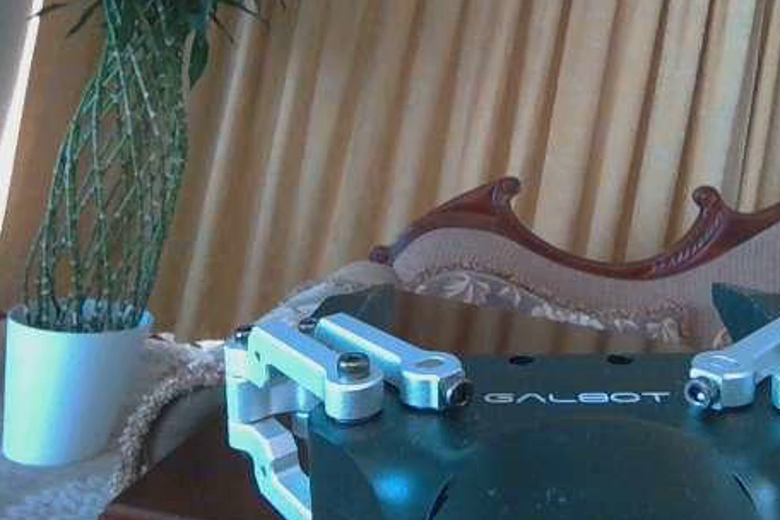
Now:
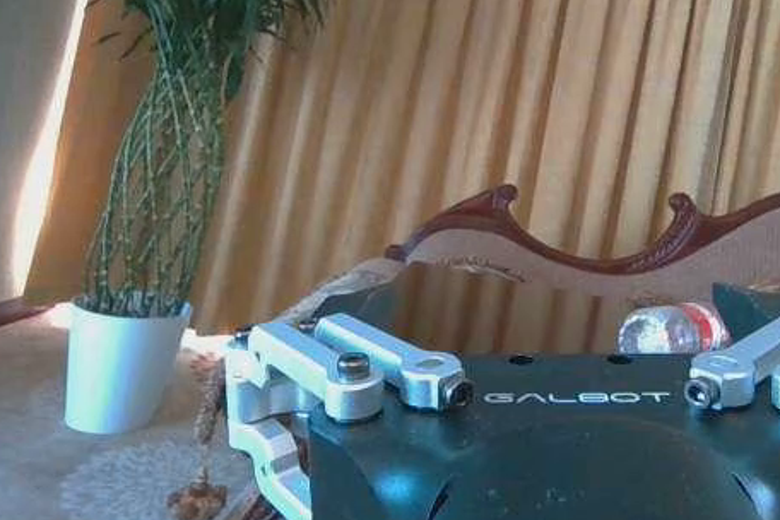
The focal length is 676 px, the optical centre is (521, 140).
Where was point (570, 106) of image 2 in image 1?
[580, 89]
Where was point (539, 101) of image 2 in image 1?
[545, 84]
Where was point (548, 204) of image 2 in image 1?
[554, 199]
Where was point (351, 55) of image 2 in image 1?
[337, 34]
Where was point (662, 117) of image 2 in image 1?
[683, 100]
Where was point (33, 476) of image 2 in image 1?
out of view
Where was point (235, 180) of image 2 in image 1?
[209, 172]
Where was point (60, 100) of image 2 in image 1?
[17, 85]
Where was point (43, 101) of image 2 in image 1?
out of view
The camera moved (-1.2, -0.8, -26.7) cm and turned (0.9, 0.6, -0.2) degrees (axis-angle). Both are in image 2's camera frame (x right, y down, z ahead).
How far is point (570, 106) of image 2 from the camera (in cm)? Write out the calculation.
In image 1: (580, 89)
Lens distortion: small
With the camera's turn undone = (580, 89) rotated by (-0.9, -0.6, 0.2) degrees = (573, 100)
Parallax in y = 100 - 106 = -6 px, too small to triangulate
Depth ≈ 268.2 cm
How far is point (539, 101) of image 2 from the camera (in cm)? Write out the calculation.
In image 1: (545, 84)
Lens distortion: small
With the camera's turn undone = (545, 84) rotated by (-0.9, -0.6, 0.2) degrees = (538, 95)
Parallax in y = 95 - 101 = -6 px, too small to triangulate
Depth ≈ 270.5 cm
